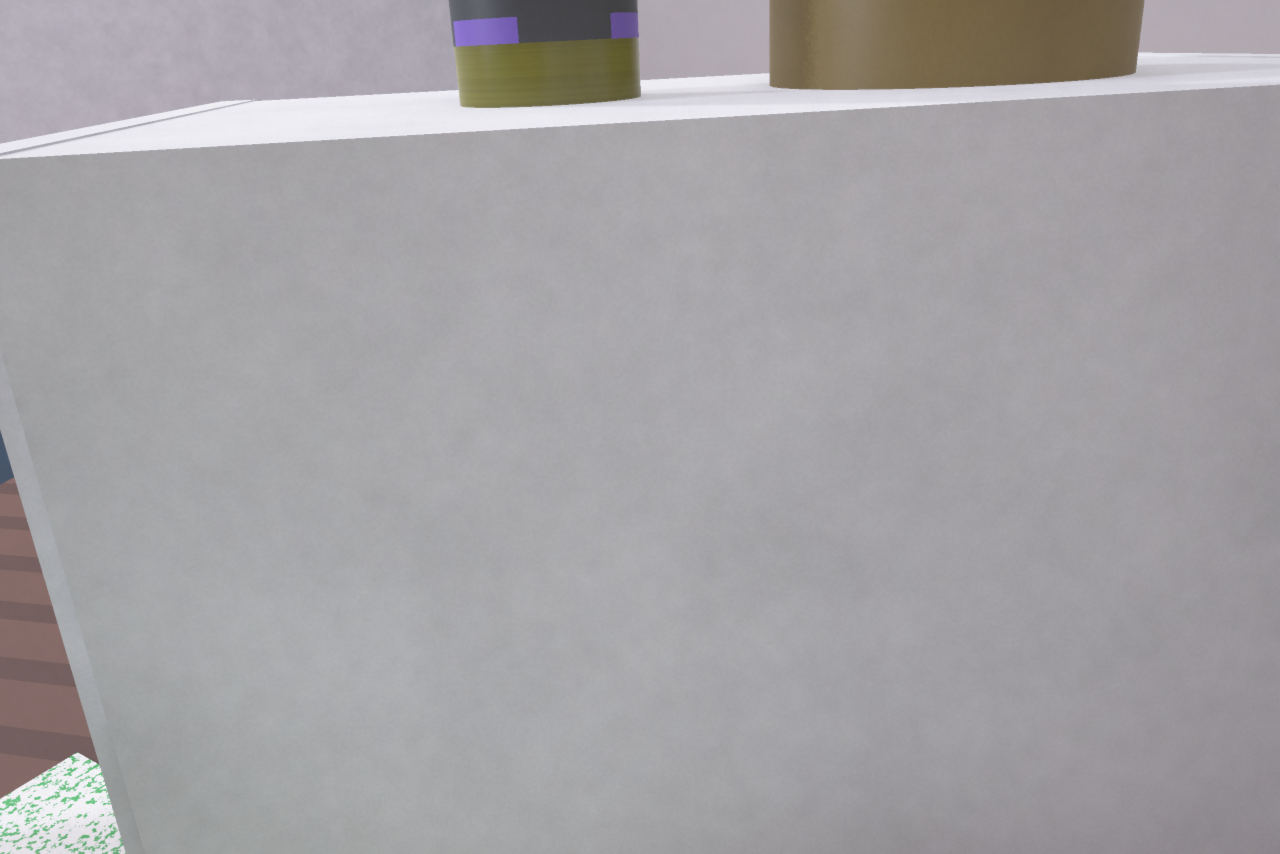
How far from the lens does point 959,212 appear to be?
8.01 inches

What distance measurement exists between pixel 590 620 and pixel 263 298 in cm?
9.8

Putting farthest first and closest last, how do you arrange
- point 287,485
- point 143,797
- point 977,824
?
point 977,824 → point 143,797 → point 287,485

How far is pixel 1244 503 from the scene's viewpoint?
0.777 feet

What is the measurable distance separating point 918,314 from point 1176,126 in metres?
0.06

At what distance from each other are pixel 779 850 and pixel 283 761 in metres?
0.12

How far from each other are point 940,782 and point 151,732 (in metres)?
0.19

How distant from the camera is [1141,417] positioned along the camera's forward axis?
225 mm

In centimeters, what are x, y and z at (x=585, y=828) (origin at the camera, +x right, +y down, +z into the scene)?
(-1.3, 9.9, 24.7)

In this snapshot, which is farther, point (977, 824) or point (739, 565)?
point (977, 824)

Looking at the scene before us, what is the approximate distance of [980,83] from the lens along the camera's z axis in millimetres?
243

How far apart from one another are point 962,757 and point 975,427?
9.0 centimetres

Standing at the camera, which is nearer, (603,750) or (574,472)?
(574,472)

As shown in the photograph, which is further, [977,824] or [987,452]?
[977,824]

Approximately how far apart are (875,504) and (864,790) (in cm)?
8.0

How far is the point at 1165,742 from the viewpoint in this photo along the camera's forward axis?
10.25 inches

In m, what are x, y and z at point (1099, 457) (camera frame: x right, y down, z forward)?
(0.104, 0.007, 0.228)

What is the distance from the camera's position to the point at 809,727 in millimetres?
245

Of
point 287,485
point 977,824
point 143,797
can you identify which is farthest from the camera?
point 977,824

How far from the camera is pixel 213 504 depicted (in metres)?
0.21

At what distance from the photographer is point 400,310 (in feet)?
0.65

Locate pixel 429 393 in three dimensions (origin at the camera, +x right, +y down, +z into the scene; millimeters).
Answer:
(-43, -7, 204)

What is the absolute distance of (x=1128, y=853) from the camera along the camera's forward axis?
273 mm
